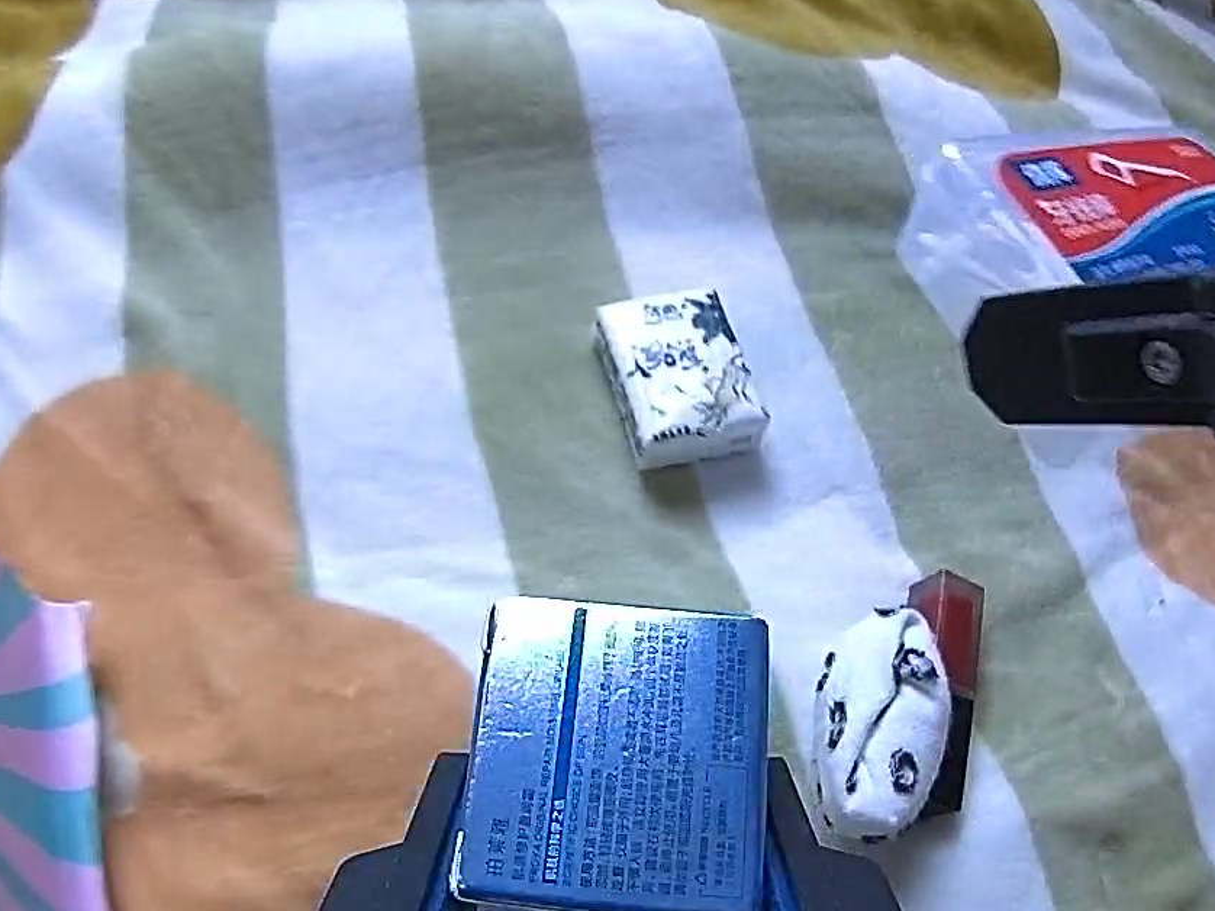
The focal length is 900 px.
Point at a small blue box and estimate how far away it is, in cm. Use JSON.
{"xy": [615, 772], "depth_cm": 9.7}
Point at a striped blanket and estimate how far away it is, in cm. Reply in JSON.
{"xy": [213, 196], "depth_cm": 33.6}
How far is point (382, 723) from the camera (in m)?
0.26
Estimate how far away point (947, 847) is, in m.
0.27
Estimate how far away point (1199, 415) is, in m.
0.09
